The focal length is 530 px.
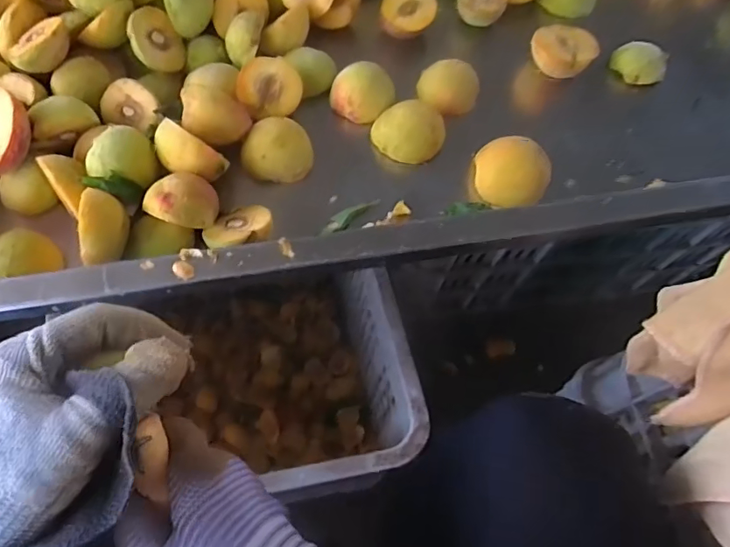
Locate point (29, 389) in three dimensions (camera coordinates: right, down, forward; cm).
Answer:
(-14.6, 5.1, 21.7)

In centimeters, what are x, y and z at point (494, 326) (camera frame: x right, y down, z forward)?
(20.6, 8.7, 88.3)

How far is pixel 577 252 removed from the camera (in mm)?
720

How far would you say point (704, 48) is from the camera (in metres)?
0.623

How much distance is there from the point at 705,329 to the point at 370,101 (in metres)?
0.329

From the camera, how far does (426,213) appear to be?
1.537ft

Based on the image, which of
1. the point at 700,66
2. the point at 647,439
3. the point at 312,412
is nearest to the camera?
the point at 647,439

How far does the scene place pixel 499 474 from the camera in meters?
0.356

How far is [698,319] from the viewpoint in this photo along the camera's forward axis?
339 millimetres

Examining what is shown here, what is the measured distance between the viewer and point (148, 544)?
0.241 meters

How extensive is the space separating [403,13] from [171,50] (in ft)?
0.786

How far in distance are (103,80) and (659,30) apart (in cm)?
60.1

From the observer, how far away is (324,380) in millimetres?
765

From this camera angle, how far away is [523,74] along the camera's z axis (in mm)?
582

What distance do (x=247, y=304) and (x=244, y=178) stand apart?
353mm

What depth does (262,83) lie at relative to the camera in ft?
1.617

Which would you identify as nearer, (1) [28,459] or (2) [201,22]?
(1) [28,459]

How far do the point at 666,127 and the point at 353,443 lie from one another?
1.652 feet

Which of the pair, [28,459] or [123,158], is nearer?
[28,459]

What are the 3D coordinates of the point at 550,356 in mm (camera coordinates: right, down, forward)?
(287, 131, 865)

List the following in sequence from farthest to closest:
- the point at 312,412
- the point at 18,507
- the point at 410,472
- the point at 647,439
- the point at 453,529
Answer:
the point at 312,412
the point at 647,439
the point at 410,472
the point at 453,529
the point at 18,507

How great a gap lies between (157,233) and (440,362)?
0.491 metres
